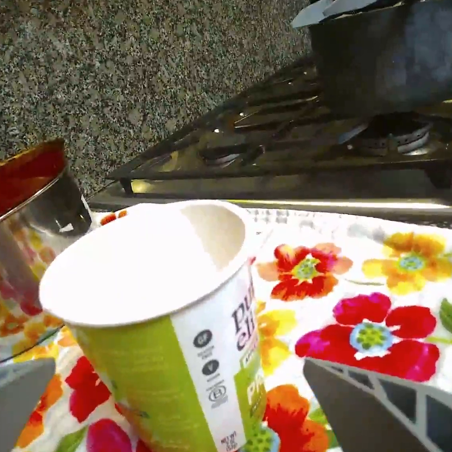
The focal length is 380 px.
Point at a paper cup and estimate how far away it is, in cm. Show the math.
Pixel: (172, 388)
Opposite edges: (76, 339), (256, 328)
Size in pixels = √((256 - 76)² + (339 - 328)²) = 180 px
Actual size ≈ 6.5 cm
Depth = focal length × actual size / size in pixels = 380 × 6.5 / 180 = 13.7 cm
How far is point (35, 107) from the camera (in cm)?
54.7
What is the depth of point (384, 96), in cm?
33.4
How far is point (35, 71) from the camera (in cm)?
53.9
